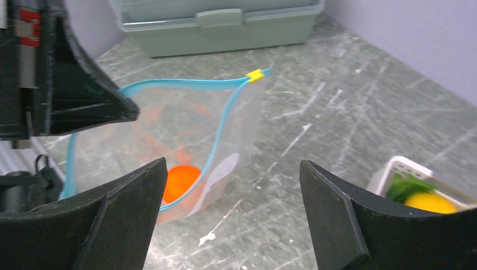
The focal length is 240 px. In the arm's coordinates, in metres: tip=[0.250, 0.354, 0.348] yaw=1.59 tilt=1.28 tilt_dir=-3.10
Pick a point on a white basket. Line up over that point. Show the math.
White basket: pixel (400, 165)
Spot straight below the gripper: (252, 215)
Gap right in the picture ≈ 0.252 m
Gap up in the picture ≈ 0.072 m
Picture right, in the arm's axes = (cos(yaw), sin(yaw)) = (cos(1.59), sin(1.59)) = (-0.019, 1.000)
Picture up, in the arm's axes = (-sin(yaw), cos(yaw)) = (-1.000, -0.019)
Move = gap right × picture right + gap up × picture up = 0.252 × (-0.019, 1.000) + 0.072 × (-1.000, -0.019) = (-0.077, 0.251) m
Target = tip + move = (0.250, 0.354) + (-0.077, 0.251) = (0.173, 0.605) m
Distance to move = √((-0.077)² + 0.251²) = 0.263 m
Lined up before the move (within 0.02 m)? 0.263 ≥ 0.02, so no
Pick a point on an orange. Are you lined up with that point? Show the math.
Orange: pixel (184, 174)
Spot straight below the gripper: (252, 215)
Gap right in the picture ≈ -0.130 m
Gap up in the picture ≈ 0.076 m
Picture right, in the arm's axes = (cos(yaw), sin(yaw)) = (cos(1.59), sin(1.59)) = (-0.019, 1.000)
Picture up, in the arm's axes = (-sin(yaw), cos(yaw)) = (-1.000, -0.019)
Move = gap right × picture right + gap up × picture up = -0.130 × (-0.019, 1.000) + 0.076 × (-1.000, -0.019) = (-0.074, -0.131) m
Target = tip + move = (0.250, 0.354) + (-0.074, -0.131) = (0.176, 0.223) m
Distance to move = √((-0.074)² + (-0.131)²) = 0.150 m
Lined up (within 0.02 m)? 0.150 ≥ 0.02, so no
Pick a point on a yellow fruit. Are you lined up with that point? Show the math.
Yellow fruit: pixel (424, 201)
Spot straight below the gripper: (252, 215)
Gap right in the picture ≈ 0.285 m
Gap up in the picture ≈ 0.016 m
Picture right, in the arm's axes = (cos(yaw), sin(yaw)) = (cos(1.59), sin(1.59)) = (-0.019, 1.000)
Picture up, in the arm's axes = (-sin(yaw), cos(yaw)) = (-1.000, -0.019)
Move = gap right × picture right + gap up × picture up = 0.285 × (-0.019, 1.000) + 0.016 × (-1.000, -0.019) = (-0.021, 0.285) m
Target = tip + move = (0.250, 0.354) + (-0.021, 0.285) = (0.229, 0.639) m
Distance to move = √((-0.021)² + 0.285²) = 0.286 m
Lined up (within 0.02 m)? 0.286 ≥ 0.02, so no
